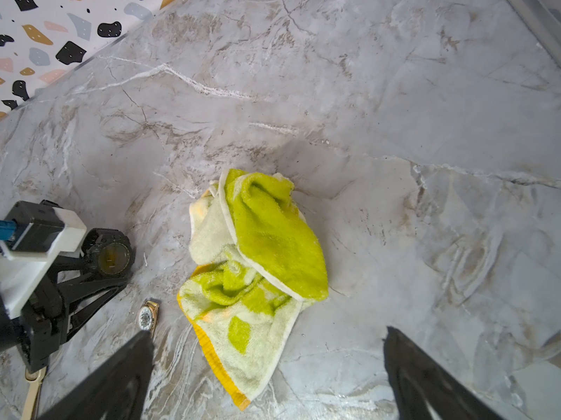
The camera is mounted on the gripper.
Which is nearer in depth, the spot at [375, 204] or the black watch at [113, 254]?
Closer: the spot at [375, 204]
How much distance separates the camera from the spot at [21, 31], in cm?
Around 40.4 centimeters.
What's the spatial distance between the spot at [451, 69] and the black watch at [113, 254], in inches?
Around 17.2 inches.
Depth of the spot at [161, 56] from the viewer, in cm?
That's 38.4 centimeters.
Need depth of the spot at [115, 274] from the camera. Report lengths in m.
0.289 meters.
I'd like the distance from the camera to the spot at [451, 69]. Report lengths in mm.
Somewhere near 256 millimeters.
